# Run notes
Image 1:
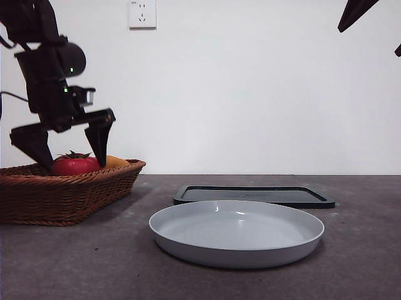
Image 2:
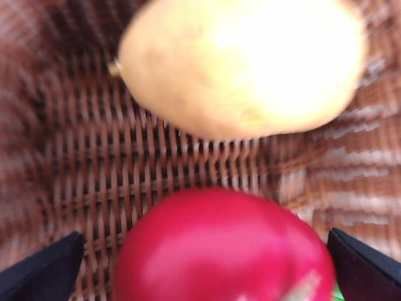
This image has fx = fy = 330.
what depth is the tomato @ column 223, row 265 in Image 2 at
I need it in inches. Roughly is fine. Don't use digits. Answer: four inches
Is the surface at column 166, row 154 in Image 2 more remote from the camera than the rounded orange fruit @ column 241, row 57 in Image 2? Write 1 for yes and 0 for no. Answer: 1
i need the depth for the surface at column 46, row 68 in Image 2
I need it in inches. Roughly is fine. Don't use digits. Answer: seven inches
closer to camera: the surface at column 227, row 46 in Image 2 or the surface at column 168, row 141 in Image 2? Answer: the surface at column 227, row 46 in Image 2
